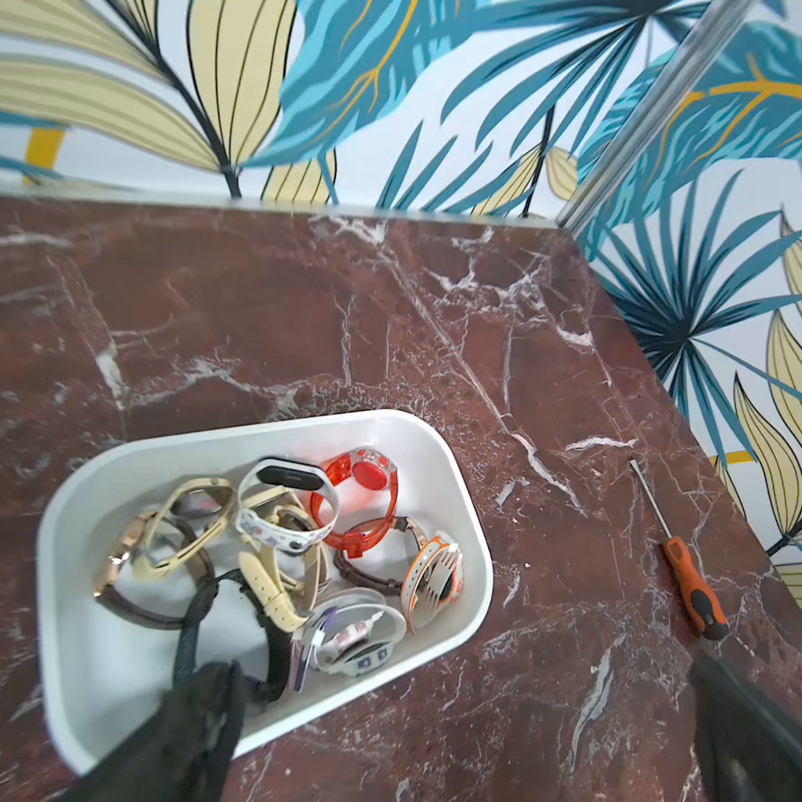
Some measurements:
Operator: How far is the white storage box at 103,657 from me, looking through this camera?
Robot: 26.0 cm
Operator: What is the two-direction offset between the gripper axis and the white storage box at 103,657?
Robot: left 20.3 cm, down 14.3 cm
